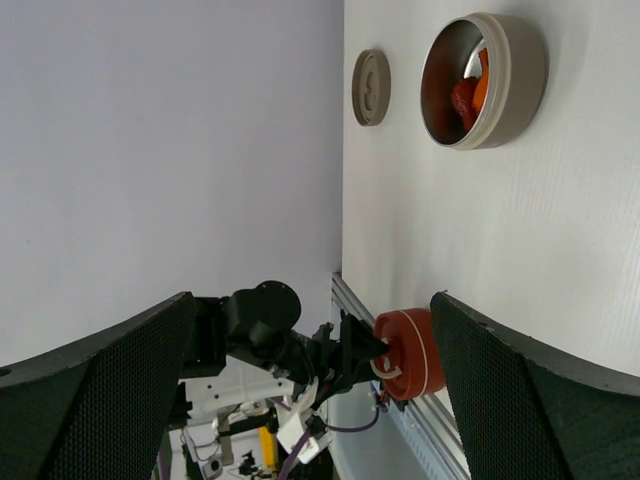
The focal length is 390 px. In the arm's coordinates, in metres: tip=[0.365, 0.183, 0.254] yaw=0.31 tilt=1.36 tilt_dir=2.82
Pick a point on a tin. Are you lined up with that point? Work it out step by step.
Tin: at (510, 60)
Going straight down, the gripper lands: right of the image
Error right in the image ≈ -0.142 m
Error up in the image ≈ 0.120 m
Image right, in the arm's axes = (cos(yaw), sin(yaw)) = (cos(0.31), sin(0.31)) = (0.952, 0.305)
Image up, in the arm's axes = (-sin(yaw), cos(yaw)) = (-0.305, 0.952)
Move = error right × image right + error up × image up = -0.142 × (0.952, 0.305) + 0.120 × (-0.305, 0.952) = (-0.172, 0.071) m
Goal = tip + move = (0.365, 0.183) + (-0.172, 0.071) = (0.193, 0.254) m
Length of the move = √((-0.172)² + 0.071²) = 0.186 m
Lined up (within 0.02 m)? 0.186 ≥ 0.02, so no
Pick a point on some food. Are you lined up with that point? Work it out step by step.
Food: at (465, 98)
Going straight down, the gripper lands: right of the image
Error right in the image ≈ -0.216 m
Error up in the image ≈ 0.099 m
Image right, in the arm's axes = (cos(yaw), sin(yaw)) = (cos(0.31), sin(0.31)) = (0.952, 0.305)
Image up, in the arm's axes = (-sin(yaw), cos(yaw)) = (-0.305, 0.952)
Move = error right × image right + error up × image up = -0.216 × (0.952, 0.305) + 0.099 × (-0.305, 0.952) = (-0.236, 0.028) m
Goal = tip + move = (0.365, 0.183) + (-0.236, 0.028) = (0.129, 0.211) m
Length of the move = √((-0.236)² + 0.028²) = 0.238 m
Lined up (within 0.02 m)? 0.238 ≥ 0.02, so no
